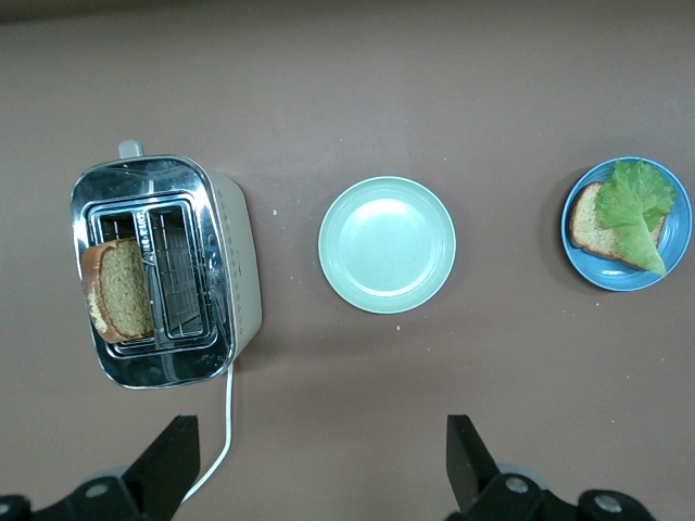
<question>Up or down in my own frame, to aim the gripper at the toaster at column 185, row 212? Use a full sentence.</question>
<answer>In gripper coordinates, the vertical direction toward the toaster at column 185, row 212 is up.</answer>
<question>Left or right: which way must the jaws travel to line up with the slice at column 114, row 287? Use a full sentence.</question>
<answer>Measured against the claw, the slice at column 114, row 287 lies left.</answer>
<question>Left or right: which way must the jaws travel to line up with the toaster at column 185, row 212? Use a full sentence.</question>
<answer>Measured against the claw, the toaster at column 185, row 212 lies left.</answer>
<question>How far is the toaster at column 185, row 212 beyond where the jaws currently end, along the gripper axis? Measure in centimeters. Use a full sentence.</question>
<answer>To be level with the toaster at column 185, row 212, the gripper must still advance 28.0 centimeters.</answer>
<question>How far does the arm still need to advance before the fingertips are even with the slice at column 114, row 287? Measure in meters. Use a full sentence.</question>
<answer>Along the tool axis, the slice at column 114, row 287 sits beyond the tool tip by 0.255 meters.</answer>
